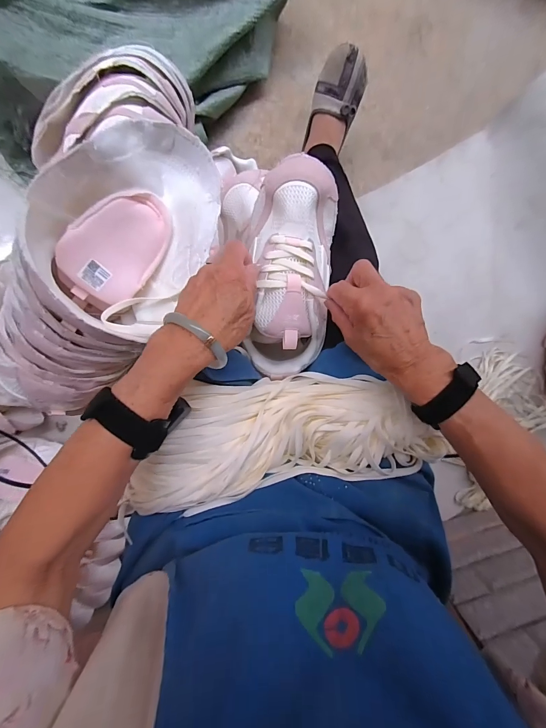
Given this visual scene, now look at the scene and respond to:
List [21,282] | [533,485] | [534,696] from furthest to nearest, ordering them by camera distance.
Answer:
[21,282] > [533,485] > [534,696]

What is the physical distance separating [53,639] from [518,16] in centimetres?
126.7

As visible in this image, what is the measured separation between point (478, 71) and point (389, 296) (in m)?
0.783

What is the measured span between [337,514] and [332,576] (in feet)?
0.263

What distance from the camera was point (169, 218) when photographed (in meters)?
0.354

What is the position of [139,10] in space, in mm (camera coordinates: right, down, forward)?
(-230, -607, 567)

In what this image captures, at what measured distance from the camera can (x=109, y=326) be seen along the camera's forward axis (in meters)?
0.352

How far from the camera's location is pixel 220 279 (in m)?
0.292

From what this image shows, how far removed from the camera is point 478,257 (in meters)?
0.749

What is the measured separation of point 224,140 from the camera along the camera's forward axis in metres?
0.724

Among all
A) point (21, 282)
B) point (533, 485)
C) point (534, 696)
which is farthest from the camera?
point (21, 282)

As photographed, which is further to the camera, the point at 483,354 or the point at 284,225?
the point at 483,354

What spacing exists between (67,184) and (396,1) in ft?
2.866

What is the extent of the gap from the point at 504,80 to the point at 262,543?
1.027m

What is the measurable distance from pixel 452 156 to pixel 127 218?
0.738 meters

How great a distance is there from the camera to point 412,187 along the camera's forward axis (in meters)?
0.719

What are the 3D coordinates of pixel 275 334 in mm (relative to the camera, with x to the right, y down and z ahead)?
(3, -33, 372)

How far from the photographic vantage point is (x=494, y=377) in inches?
31.00

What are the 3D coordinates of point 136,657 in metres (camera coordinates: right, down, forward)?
(-0.093, 0.200, 0.225)

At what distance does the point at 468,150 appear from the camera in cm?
73.0

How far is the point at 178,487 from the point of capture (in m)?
0.347

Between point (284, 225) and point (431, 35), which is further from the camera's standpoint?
point (431, 35)

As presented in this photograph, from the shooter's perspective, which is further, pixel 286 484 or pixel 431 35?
pixel 431 35
